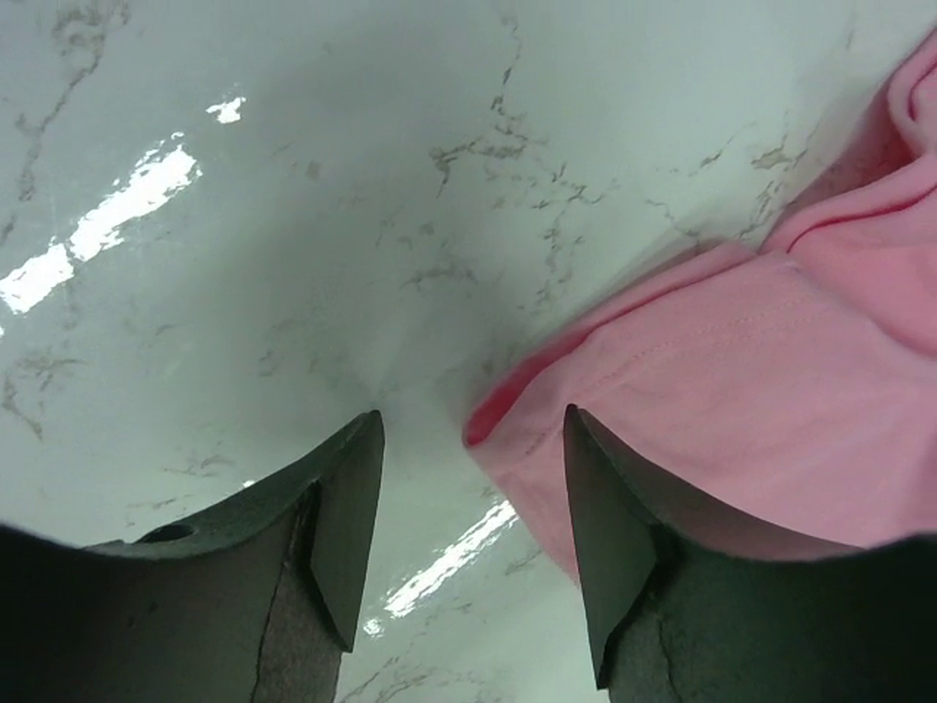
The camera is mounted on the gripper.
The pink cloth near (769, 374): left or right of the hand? Right.
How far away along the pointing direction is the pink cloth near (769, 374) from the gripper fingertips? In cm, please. Approximately 3.3 cm.
